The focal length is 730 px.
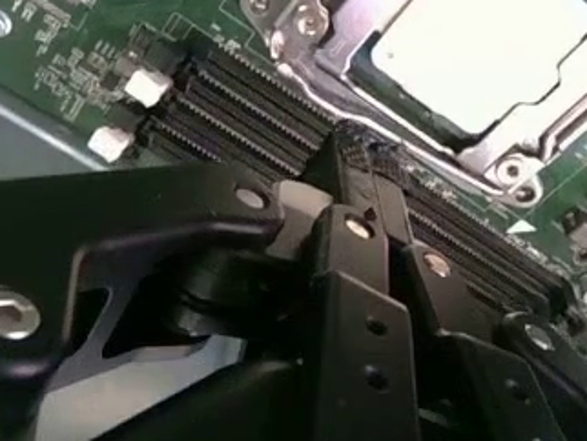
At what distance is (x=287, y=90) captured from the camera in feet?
0.640

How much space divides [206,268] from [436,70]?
0.099 m

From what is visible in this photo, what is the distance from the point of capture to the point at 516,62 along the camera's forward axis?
7.01 inches

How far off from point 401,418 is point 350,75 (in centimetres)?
12.5

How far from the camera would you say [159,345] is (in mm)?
107

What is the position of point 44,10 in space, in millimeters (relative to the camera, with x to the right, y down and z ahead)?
(-64, -54, 186)

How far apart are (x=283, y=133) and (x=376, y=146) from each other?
49 mm

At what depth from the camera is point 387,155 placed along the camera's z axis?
157 millimetres

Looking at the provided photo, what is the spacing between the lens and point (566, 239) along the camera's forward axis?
0.715 feet

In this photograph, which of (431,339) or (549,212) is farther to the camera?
(549,212)

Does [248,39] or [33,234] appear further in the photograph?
[248,39]

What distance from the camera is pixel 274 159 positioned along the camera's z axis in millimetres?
207

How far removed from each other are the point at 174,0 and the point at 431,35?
0.065 m

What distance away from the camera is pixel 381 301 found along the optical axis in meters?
0.099

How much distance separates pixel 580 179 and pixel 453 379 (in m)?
0.128

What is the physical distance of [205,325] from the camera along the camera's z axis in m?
0.109

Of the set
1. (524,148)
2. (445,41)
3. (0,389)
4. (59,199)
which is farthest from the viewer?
(524,148)

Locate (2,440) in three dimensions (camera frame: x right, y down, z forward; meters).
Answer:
(-0.028, 0.021, 0.071)

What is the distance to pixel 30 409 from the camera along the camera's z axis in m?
0.071

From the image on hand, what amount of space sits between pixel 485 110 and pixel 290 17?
0.056 meters

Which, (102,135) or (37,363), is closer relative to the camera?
(37,363)

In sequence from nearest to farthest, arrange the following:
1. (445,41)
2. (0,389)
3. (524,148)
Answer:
(0,389) → (445,41) → (524,148)

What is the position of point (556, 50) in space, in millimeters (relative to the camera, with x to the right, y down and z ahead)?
(65, -42, 176)
